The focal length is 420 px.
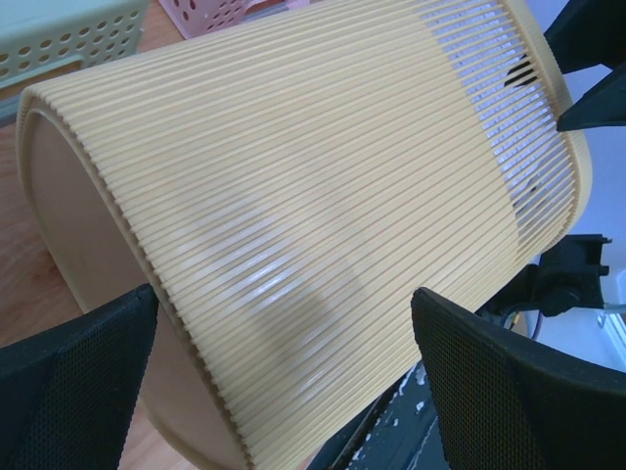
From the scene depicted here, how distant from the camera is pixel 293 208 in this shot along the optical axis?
164mm

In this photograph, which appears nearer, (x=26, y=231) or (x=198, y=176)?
(x=198, y=176)

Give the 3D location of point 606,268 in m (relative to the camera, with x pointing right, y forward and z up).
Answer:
(0.324, 0.484, -0.037)

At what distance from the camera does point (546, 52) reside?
0.268m

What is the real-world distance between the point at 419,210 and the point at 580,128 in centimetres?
15.4

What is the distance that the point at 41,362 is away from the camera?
76 mm

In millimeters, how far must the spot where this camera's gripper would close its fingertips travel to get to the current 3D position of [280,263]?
12

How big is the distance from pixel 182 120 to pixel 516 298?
538 millimetres

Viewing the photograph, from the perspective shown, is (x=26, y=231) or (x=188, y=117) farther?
(x=26, y=231)

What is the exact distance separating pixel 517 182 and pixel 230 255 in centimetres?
17.0

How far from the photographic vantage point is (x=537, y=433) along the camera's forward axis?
0.077m

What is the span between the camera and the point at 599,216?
797 millimetres

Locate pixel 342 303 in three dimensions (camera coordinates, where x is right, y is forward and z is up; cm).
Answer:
(1.1, 16.6, -2.6)

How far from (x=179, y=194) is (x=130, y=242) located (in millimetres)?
23

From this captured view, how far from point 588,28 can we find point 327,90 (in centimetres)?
22.8

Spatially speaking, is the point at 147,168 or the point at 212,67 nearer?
the point at 147,168

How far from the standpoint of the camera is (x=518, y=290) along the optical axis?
22.37 inches

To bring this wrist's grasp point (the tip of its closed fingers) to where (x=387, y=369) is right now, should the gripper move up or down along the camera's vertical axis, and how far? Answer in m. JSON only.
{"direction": "down", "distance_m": 0.037}

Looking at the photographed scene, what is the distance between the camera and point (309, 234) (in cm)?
16.4

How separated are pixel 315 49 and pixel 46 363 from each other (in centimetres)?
16.5

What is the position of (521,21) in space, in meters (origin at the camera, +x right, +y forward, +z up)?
(0.122, 0.255, 0.125)

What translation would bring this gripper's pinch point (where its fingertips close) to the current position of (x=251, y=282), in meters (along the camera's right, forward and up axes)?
(-0.011, 0.001, 0.003)

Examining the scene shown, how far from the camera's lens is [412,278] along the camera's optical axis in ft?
0.608

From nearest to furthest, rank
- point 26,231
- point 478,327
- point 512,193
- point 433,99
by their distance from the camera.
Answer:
point 478,327, point 433,99, point 512,193, point 26,231

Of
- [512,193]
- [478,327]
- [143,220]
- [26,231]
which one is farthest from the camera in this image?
[26,231]

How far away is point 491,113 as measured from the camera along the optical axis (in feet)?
0.767

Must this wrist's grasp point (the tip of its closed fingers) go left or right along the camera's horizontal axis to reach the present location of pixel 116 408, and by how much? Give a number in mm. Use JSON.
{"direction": "left", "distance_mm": 42}
